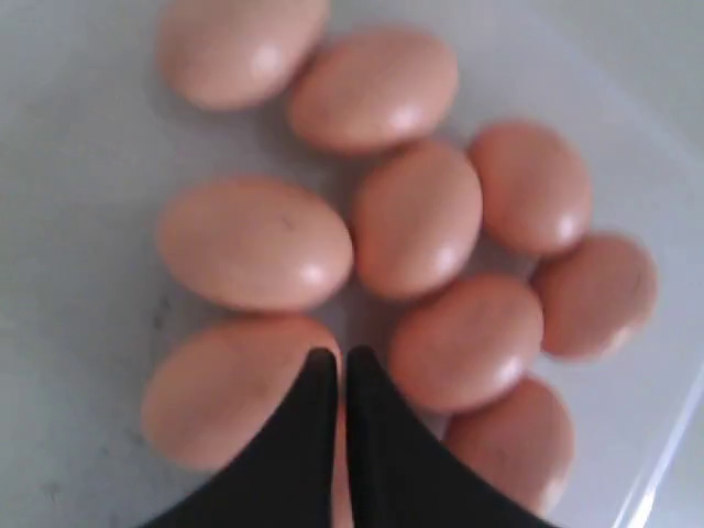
Q1. Told to pick the object farther left in the photo, which should the robot choose: the brown egg at pixel <253, 242> or the front-row egg at pixel <416, 209>?
A1. the brown egg

Q2. Spin the picture half a turn in its own plane. Which side of the front-row egg at pixel <416, 209> is the brown egg at pixel <253, 242> on then, right or left?
A2. right

